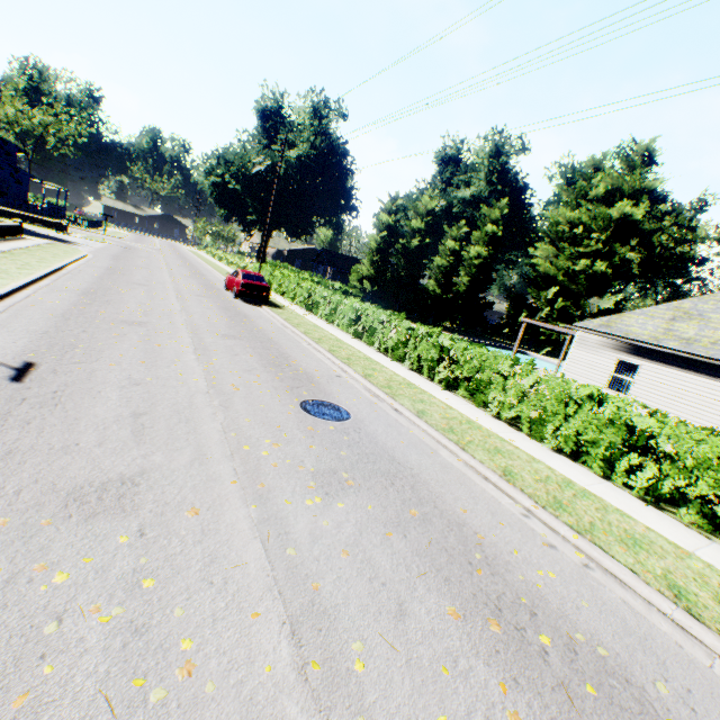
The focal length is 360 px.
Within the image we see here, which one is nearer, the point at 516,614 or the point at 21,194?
the point at 516,614

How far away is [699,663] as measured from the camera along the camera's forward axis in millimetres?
3734

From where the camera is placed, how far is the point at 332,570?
362cm

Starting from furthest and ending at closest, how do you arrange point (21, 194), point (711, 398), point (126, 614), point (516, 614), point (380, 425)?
1. point (21, 194)
2. point (711, 398)
3. point (380, 425)
4. point (516, 614)
5. point (126, 614)

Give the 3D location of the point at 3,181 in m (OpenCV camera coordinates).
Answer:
(-51.55, -25.82, 52.12)

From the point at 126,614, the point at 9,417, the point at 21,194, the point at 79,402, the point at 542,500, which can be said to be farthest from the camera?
the point at 21,194

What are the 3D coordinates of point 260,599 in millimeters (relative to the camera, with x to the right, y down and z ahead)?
(-863, 2071, 3119)

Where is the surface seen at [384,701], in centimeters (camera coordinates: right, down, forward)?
(17, 247, 260)

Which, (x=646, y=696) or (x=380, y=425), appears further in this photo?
(x=380, y=425)

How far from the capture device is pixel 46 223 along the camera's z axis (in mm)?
32656

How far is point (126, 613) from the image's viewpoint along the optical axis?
107 inches

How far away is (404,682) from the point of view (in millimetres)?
2766

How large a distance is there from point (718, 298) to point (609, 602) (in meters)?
18.0

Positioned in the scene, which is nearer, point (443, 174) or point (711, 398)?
point (711, 398)

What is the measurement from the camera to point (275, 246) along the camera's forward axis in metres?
67.8

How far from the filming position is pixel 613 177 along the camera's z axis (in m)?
38.5

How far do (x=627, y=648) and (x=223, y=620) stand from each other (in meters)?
3.99

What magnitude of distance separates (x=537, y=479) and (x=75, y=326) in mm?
10916

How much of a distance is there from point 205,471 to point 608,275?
4594cm

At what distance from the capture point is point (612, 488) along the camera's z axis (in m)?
7.47

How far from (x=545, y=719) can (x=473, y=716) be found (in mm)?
614

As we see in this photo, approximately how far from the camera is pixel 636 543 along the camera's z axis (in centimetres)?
552

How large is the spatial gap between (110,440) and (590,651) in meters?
5.93
